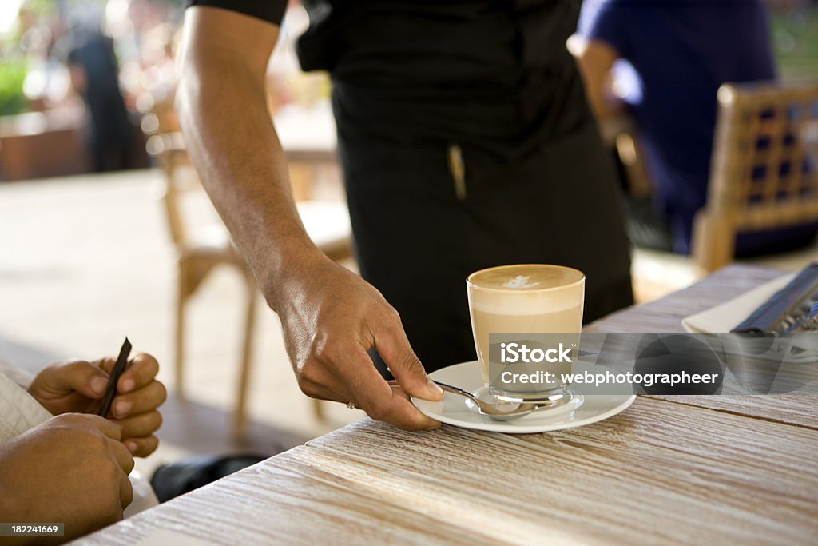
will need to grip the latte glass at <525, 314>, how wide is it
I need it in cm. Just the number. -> 7.8
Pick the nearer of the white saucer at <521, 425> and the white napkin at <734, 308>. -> white saucer
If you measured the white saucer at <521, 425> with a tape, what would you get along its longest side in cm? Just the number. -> 14.6
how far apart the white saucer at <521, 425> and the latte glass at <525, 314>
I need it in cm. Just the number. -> 7.9
